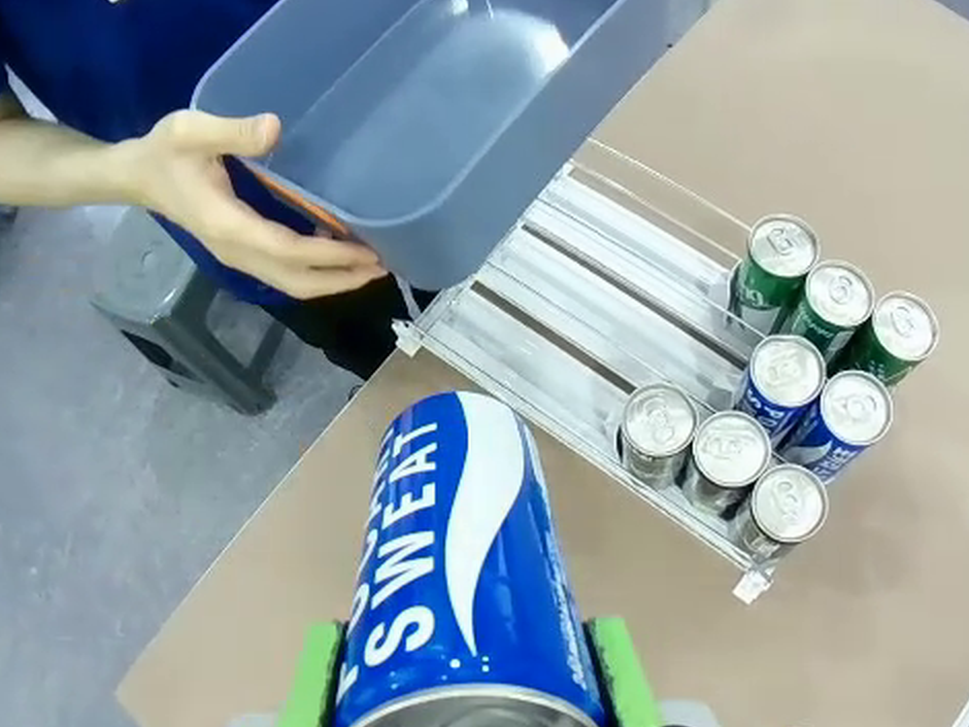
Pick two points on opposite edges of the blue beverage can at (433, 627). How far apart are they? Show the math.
Physical size ≈ 4.3 cm
Endpoints: (347, 627), (580, 627)
Apparent size = 580 − 347 = 233 px
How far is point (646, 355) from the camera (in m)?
0.622
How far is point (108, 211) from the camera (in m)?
1.946
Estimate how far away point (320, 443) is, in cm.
66.0
